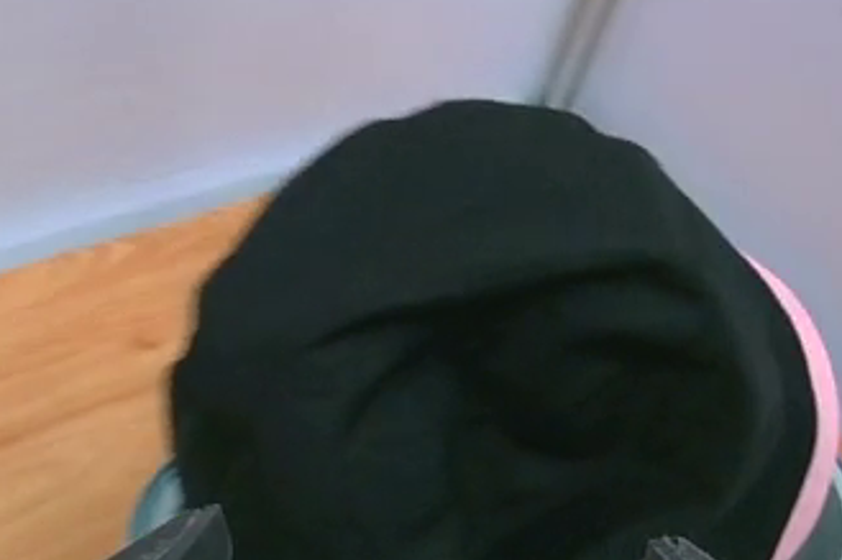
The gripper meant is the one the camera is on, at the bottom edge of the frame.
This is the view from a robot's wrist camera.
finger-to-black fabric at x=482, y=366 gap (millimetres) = 154
